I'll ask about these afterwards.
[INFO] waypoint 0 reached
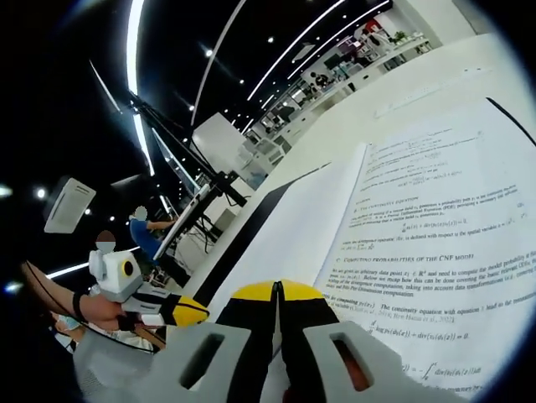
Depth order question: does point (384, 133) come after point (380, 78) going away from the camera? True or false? false
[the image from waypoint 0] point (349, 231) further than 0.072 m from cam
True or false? true
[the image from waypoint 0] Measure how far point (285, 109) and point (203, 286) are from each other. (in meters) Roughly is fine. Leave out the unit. 4.98
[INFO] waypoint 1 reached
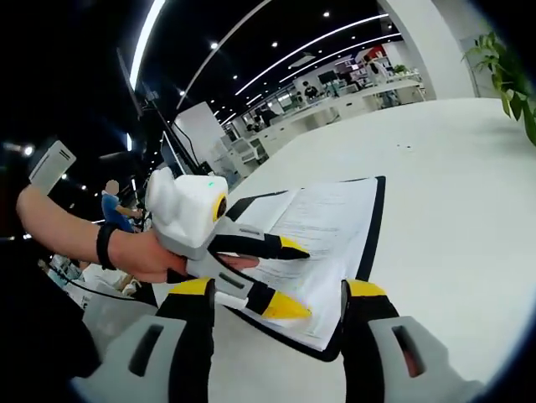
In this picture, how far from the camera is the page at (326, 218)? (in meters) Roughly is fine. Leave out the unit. 0.29
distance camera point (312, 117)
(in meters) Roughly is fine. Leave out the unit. 2.97
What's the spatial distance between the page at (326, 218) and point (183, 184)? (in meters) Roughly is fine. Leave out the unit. 0.22
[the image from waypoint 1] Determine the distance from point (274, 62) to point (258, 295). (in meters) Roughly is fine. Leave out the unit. 5.90
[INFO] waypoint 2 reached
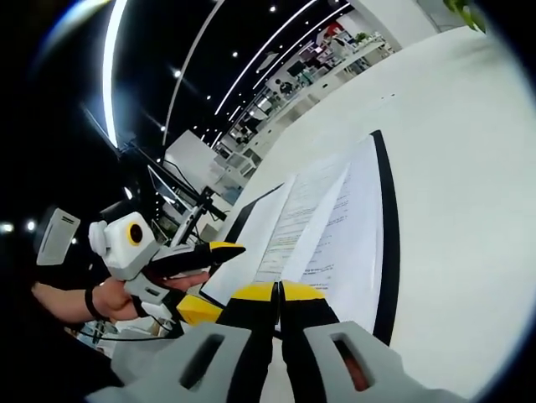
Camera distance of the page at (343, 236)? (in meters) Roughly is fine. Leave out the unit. 0.17
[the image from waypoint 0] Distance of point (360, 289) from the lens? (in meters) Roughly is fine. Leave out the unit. 0.08
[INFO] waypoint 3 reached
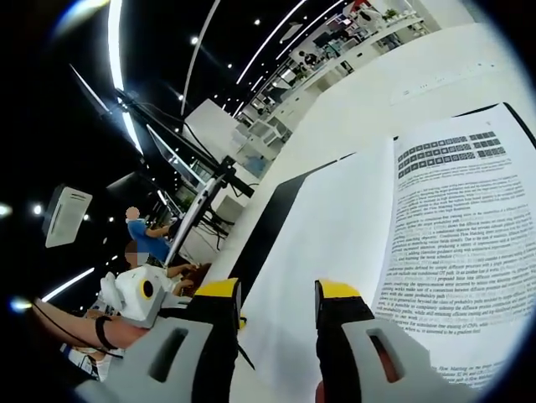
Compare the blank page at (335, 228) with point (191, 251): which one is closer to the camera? blank page at (335, 228)
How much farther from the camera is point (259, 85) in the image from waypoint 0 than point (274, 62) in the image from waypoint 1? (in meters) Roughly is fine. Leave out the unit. 0.67
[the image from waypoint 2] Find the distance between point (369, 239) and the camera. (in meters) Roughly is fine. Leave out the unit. 0.14
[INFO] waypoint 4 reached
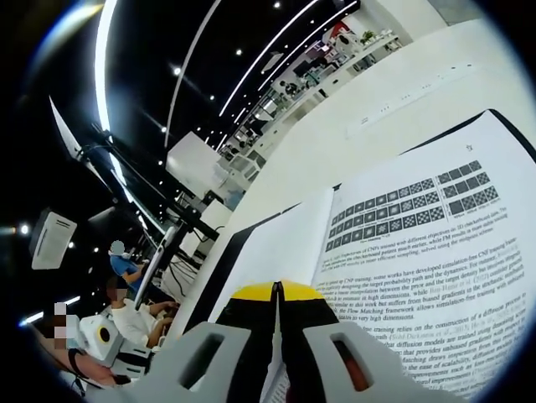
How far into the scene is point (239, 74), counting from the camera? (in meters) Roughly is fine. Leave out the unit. 4.01
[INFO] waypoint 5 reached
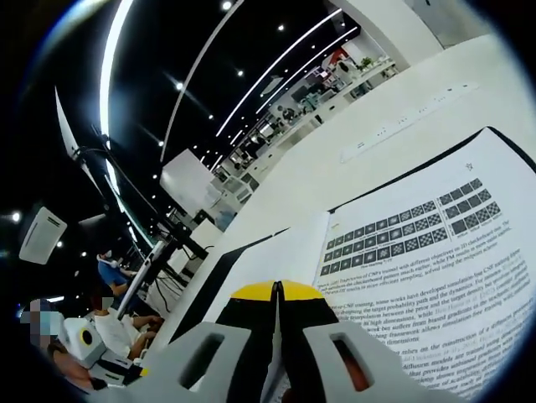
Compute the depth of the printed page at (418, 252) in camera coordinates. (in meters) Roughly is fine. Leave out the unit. 0.07
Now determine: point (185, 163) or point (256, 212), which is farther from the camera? point (185, 163)
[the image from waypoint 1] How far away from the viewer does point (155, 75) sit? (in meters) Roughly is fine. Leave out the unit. 2.19
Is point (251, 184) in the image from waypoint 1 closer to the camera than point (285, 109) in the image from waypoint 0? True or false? true
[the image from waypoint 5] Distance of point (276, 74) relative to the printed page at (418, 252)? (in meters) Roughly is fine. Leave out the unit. 6.70
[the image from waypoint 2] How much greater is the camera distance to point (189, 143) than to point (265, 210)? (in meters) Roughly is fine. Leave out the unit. 3.98
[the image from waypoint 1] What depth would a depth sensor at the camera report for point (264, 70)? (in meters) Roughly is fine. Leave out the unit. 4.32
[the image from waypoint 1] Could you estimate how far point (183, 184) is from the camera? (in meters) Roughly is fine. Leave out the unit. 0.14
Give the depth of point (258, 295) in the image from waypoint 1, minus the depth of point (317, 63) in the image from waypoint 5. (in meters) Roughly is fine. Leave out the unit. -4.63
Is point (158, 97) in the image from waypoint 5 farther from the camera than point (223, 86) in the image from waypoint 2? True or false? false
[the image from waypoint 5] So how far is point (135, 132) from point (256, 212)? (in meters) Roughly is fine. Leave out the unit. 3.74
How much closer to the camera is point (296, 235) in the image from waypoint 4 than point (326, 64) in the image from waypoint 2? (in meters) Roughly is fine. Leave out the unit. 2.79
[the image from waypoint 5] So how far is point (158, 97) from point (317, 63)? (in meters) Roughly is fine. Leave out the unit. 5.47
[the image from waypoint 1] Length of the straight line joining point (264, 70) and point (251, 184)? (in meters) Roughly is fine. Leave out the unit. 5.42
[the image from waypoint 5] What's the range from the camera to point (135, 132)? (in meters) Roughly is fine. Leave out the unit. 2.52
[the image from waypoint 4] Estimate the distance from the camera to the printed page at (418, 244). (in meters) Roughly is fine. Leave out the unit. 0.07
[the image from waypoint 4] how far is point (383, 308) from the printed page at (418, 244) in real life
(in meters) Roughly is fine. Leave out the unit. 0.04
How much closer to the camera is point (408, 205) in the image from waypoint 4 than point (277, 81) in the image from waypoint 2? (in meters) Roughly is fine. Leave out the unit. 4.71
